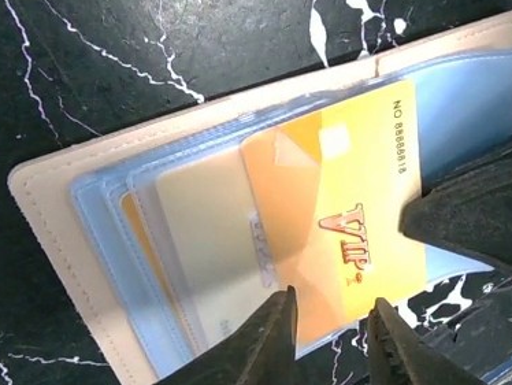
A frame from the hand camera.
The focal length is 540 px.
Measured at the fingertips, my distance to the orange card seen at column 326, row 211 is 31 mm.
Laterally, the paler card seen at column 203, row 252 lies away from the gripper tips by 36 mm to the left.
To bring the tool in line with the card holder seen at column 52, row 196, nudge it left.
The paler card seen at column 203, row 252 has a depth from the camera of 153 mm.
